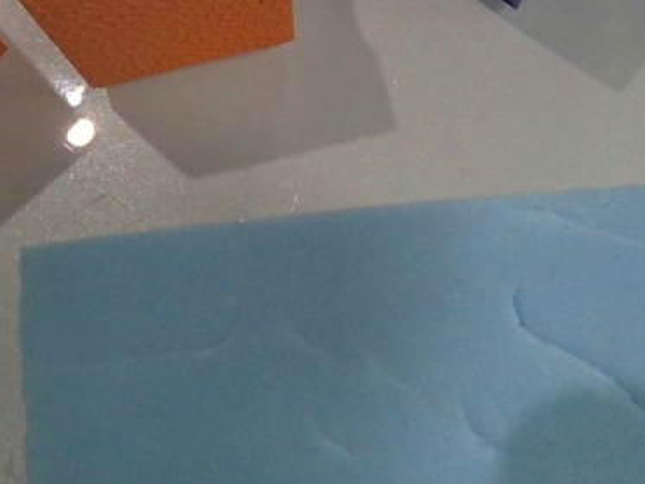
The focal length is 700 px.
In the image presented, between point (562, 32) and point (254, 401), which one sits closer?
point (254, 401)

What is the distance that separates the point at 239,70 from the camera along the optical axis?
198mm

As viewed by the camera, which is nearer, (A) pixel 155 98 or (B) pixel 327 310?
(B) pixel 327 310

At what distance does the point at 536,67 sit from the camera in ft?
0.653

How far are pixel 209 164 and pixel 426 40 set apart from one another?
0.072 m

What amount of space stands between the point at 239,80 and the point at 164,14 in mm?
38

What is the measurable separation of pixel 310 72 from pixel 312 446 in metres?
0.158

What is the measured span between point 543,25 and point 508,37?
0.011 meters

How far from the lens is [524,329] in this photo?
0.055m

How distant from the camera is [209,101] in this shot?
0.642 ft

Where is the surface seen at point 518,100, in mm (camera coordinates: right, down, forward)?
(56, -40, 197)

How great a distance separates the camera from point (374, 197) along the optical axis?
0.191 meters

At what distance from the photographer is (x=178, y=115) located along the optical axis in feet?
0.639

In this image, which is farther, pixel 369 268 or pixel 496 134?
pixel 496 134

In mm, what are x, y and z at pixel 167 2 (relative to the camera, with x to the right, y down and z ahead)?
(-36, -55, 158)

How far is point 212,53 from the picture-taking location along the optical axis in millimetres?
190

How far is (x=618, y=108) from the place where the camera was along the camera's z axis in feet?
0.645

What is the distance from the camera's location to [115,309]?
0.190 feet

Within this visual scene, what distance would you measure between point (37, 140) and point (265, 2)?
0.252 ft

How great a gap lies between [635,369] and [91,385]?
0.141ft

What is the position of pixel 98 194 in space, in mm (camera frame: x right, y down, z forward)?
(-62, -13, 190)
